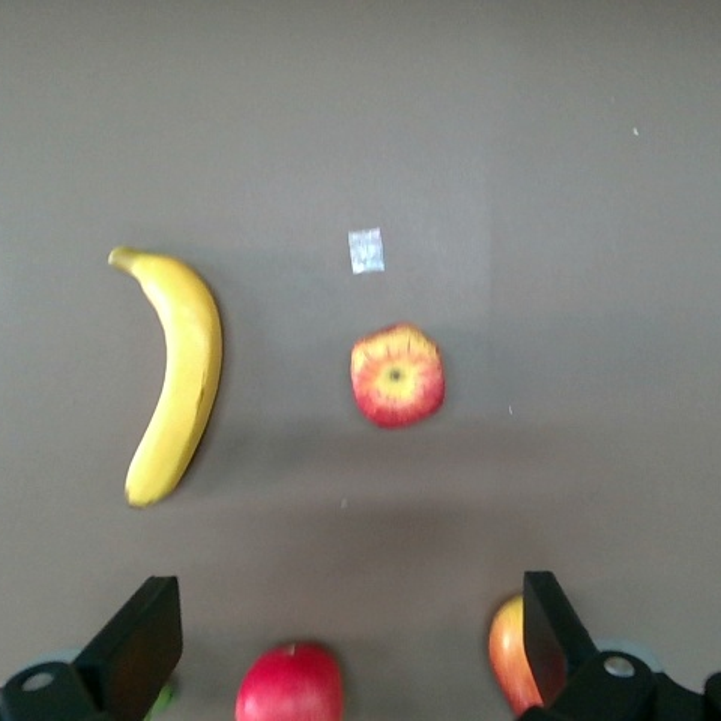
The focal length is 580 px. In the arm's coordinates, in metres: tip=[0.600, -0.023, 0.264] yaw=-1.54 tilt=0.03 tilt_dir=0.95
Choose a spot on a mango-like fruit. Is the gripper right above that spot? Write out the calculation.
Mango-like fruit: pixel (511, 672)
Going straight down, the gripper lands at: (388, 426)
Error right in the image ≈ 0.084 m
Error up in the image ≈ -0.172 m
Image right, in the arm's axes = (cos(yaw), sin(yaw)) = (cos(-1.54), sin(-1.54)) = (0.031, -1.000)
Image up, in the arm's axes = (-sin(yaw), cos(yaw)) = (1.000, 0.031)
Move = error right × image right + error up × image up = 0.084 × (0.031, -1.000) + (-0.172) × (1.000, 0.031) = (-0.169, -0.089) m
Goal = tip + move = (0.600, -0.023) + (-0.169, -0.089) = (0.431, -0.112) m
Length of the move = √((-0.169)² + (-0.089)²) = 0.191 m
Lined up (within 0.02 m)? 0.191 ≥ 0.02, so no
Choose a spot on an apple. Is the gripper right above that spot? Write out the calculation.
Apple: pixel (395, 377)
Going straight down, the gripper lands at: (388, 426)
Error right in the image ≈ 0.006 m
Error up in the image ≈ 0.037 m
Image right, in the arm's axes = (cos(yaw), sin(yaw)) = (cos(-1.54), sin(-1.54)) = (0.031, -1.000)
Image up, in the arm's axes = (-sin(yaw), cos(yaw)) = (1.000, 0.031)
Move = error right × image right + error up × image up = 0.006 × (0.031, -1.000) + 0.037 × (1.000, 0.031) = (0.037, -0.005) m
Goal = tip + move = (0.600, -0.023) + (0.037, -0.005) = (0.637, -0.028) m
Length of the move = √(0.037² + (-0.005)²) = 0.037 m
Lined up (within 0.02 m)? 0.037 ≥ 0.02, so no
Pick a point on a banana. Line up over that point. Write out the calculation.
Banana: pixel (176, 377)
Going straight down, the gripper lands at: (388, 426)
Error right in the image ≈ -0.148 m
Error up in the image ≈ 0.041 m
Image right, in the arm's axes = (cos(yaw), sin(yaw)) = (cos(-1.54), sin(-1.54)) = (0.031, -1.000)
Image up, in the arm's axes = (-sin(yaw), cos(yaw)) = (1.000, 0.031)
Move = error right × image right + error up × image up = -0.148 × (0.031, -1.000) + 0.041 × (1.000, 0.031) = (0.036, 0.149) m
Goal = tip + move = (0.600, -0.023) + (0.036, 0.149) = (0.636, 0.126) m
Length of the move = √(0.036² + 0.149²) = 0.153 m
Lined up to begin with (within 0.02 m)? 0.153 ≥ 0.02, so no
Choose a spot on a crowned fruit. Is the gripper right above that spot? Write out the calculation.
Crowned fruit: pixel (293, 684)
Going straight down, the gripper lands at: (388, 426)
Error right in the image ≈ -0.069 m
Error up in the image ≈ -0.176 m
Image right, in the arm's axes = (cos(yaw), sin(yaw)) = (cos(-1.54), sin(-1.54)) = (0.031, -1.000)
Image up, in the arm's axes = (-sin(yaw), cos(yaw)) = (1.000, 0.031)
Move = error right × image right + error up × image up = -0.069 × (0.031, -1.000) + (-0.176) × (1.000, 0.031) = (-0.178, 0.064) m
Goal = tip + move = (0.600, -0.023) + (-0.178, 0.064) = (0.422, 0.041) m
Length of the move = √((-0.178)² + 0.064²) = 0.189 m
Lined up (within 0.02 m)? 0.189 ≥ 0.02, so no
